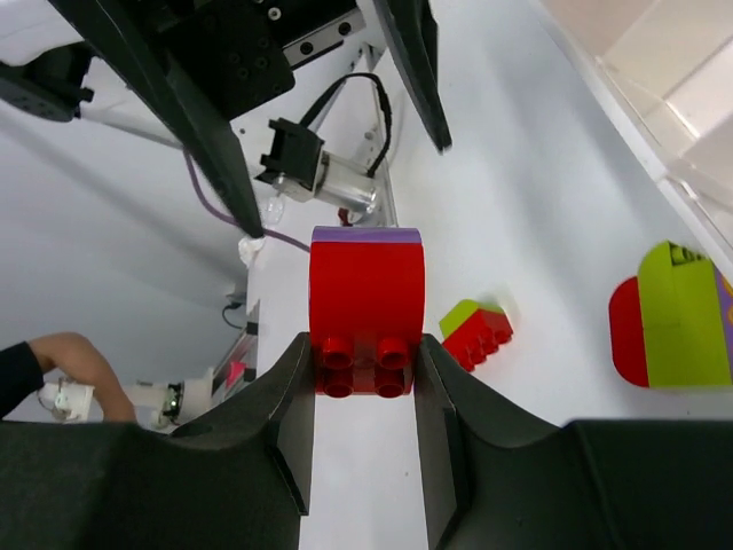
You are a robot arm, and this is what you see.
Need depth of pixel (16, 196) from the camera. About 106.3 centimeters.
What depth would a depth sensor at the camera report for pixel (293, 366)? It's roughly 11.2 centimeters from the lens.
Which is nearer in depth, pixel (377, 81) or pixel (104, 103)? The nearer one is pixel (104, 103).
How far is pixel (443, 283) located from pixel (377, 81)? I get 31.7 centimeters.
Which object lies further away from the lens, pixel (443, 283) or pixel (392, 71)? Pixel (392, 71) is further away.
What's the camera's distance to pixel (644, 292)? That's 25.0 centimeters.
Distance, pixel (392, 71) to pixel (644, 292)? Close to 55.9 centimeters.
